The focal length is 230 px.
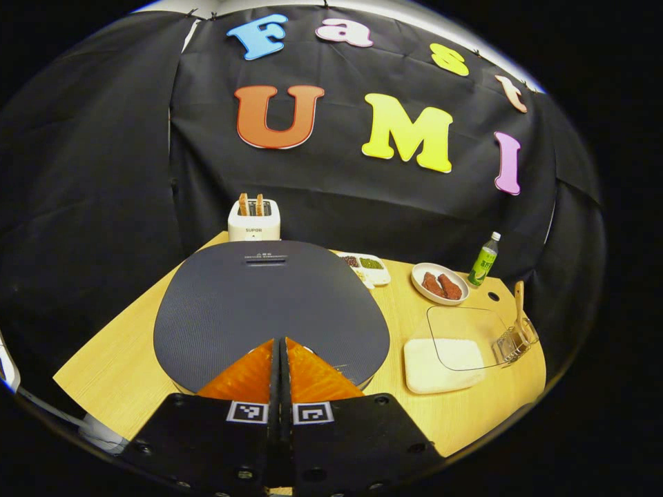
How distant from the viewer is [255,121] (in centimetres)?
62.4

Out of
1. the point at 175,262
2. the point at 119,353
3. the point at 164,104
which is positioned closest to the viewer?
the point at 119,353

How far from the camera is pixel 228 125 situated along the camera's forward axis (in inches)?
24.16

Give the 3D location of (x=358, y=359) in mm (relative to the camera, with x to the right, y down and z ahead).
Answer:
(24, 90, 139)

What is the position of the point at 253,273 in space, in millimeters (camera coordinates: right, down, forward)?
(-74, 28, 197)

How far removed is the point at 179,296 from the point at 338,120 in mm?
766

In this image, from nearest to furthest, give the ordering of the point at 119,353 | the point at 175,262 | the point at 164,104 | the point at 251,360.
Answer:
1. the point at 251,360
2. the point at 119,353
3. the point at 164,104
4. the point at 175,262

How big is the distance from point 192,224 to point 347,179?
2.184 feet

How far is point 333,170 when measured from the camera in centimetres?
72.8

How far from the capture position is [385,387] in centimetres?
28.5

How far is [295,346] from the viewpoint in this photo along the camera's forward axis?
130 mm

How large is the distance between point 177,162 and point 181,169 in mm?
39

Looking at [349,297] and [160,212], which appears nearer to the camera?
[349,297]

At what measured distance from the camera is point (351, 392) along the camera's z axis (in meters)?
0.08

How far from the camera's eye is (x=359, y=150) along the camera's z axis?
2.296 feet

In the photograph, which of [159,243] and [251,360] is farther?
[159,243]

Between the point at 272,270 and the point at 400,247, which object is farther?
the point at 400,247

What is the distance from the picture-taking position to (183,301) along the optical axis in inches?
5.74

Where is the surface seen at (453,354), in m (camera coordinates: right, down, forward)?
(0.248, 0.223, 0.327)

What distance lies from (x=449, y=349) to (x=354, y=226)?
589 millimetres

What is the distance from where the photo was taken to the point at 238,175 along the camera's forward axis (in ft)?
2.31

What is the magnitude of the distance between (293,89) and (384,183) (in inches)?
20.22

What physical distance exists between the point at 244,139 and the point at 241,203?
0.37 meters
